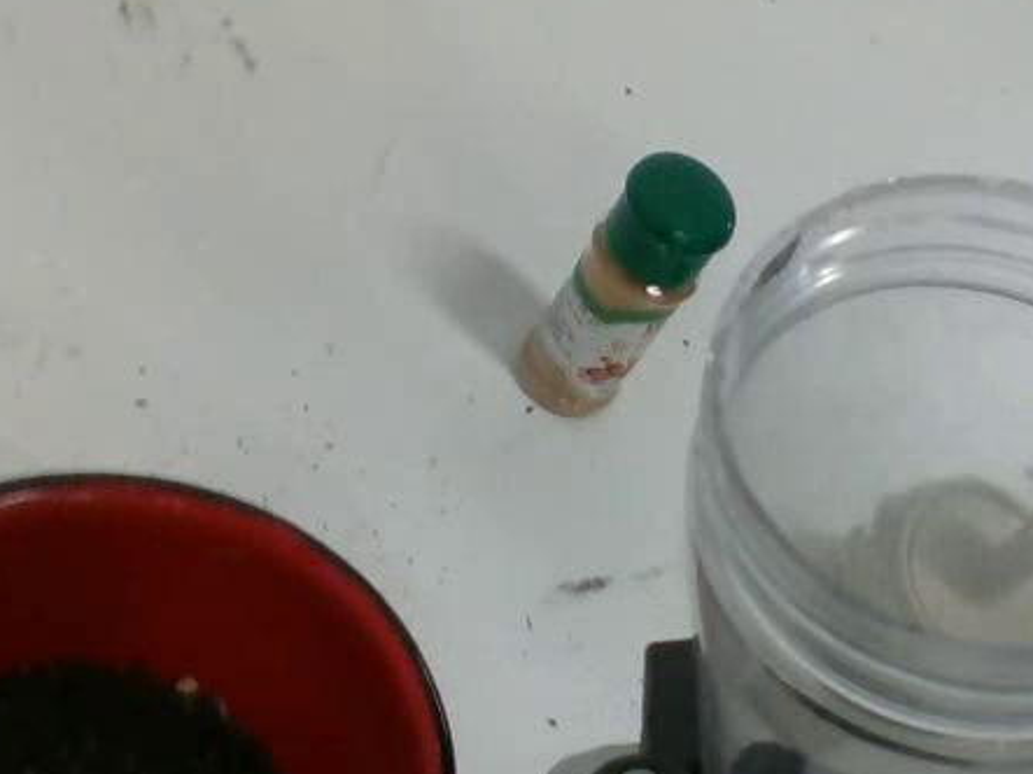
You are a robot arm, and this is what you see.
<question>the green-capped spice bottle at x=670, y=220 how wide
(in centimetres) Roughly is fine. Spell it out.</question>
<answer>three centimetres</answer>
